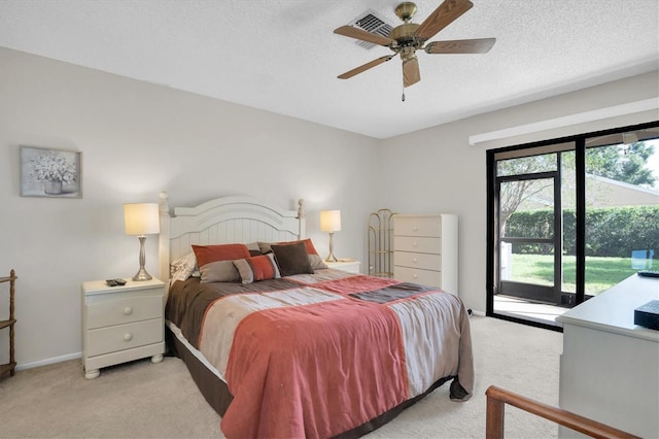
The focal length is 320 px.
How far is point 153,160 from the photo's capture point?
3225 mm

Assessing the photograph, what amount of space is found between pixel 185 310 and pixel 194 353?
35 cm

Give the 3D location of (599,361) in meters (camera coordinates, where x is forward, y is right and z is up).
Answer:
(0.91, 0.76, -0.40)

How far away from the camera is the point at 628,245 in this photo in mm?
3156

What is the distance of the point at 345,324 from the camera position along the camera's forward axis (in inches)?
70.1

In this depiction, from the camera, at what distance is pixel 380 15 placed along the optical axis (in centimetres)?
212

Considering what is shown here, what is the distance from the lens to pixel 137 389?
2.29m

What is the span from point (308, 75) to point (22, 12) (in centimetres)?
203

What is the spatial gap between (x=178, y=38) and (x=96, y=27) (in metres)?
0.54

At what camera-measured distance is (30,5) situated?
6.78 feet

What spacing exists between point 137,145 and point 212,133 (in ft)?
2.52

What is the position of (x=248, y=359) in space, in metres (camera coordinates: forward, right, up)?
(1.62, -0.40, -0.70)

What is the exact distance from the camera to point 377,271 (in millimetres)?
5207

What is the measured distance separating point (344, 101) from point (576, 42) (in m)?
2.09

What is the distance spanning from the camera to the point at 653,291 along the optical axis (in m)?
1.49

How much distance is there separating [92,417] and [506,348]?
3283 millimetres

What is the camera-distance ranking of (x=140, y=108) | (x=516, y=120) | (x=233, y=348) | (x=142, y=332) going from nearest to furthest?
(x=233, y=348), (x=142, y=332), (x=140, y=108), (x=516, y=120)

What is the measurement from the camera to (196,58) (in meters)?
2.69

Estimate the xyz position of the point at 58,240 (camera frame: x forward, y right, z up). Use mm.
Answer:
(2754, -2304, -179)

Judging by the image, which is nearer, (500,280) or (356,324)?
(356,324)

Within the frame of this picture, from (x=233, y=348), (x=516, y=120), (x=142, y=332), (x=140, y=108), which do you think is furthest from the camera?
(x=516, y=120)

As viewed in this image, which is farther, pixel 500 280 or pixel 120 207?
pixel 500 280
